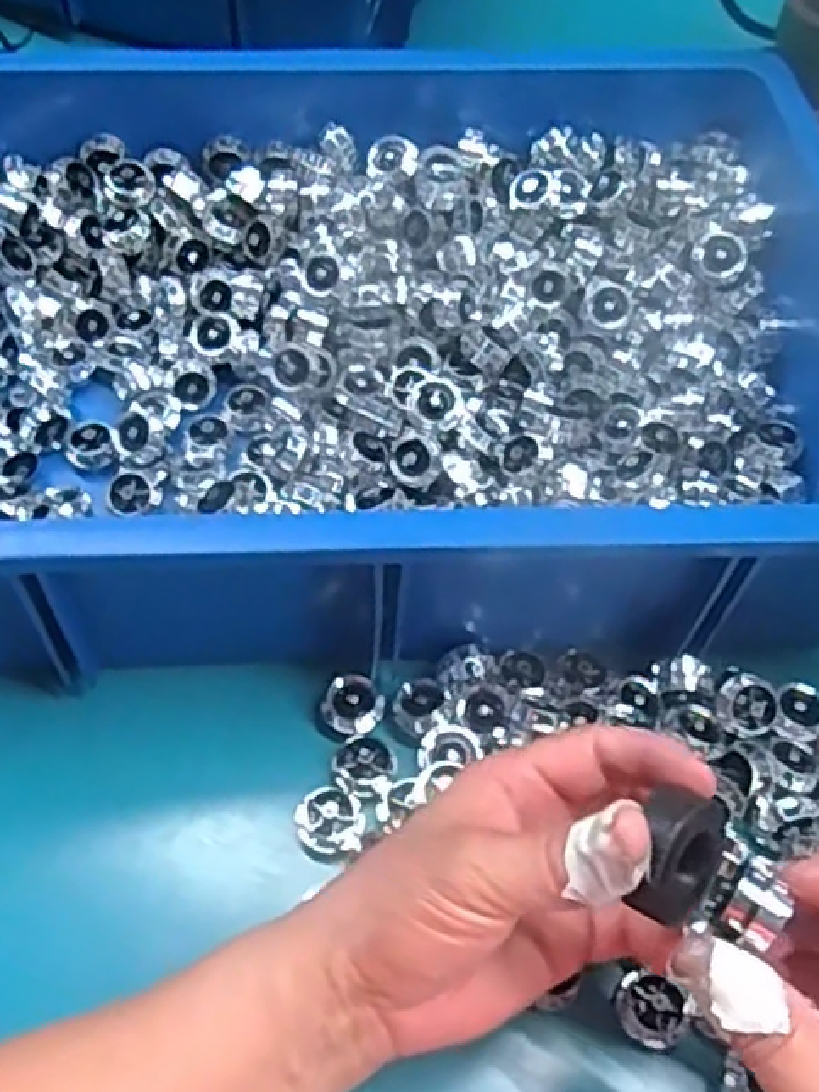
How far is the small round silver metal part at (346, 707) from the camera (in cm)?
41.3
